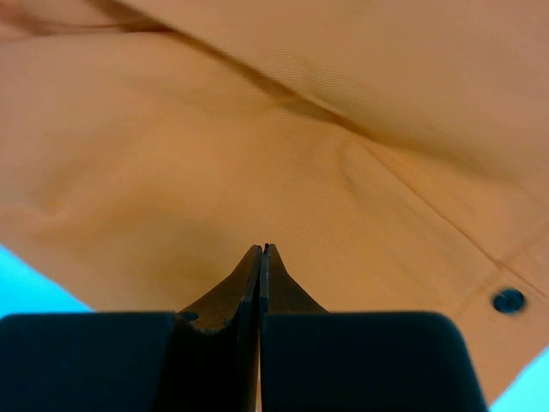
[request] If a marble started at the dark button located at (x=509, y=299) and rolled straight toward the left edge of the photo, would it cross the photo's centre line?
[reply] yes
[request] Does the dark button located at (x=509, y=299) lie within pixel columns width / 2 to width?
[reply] yes
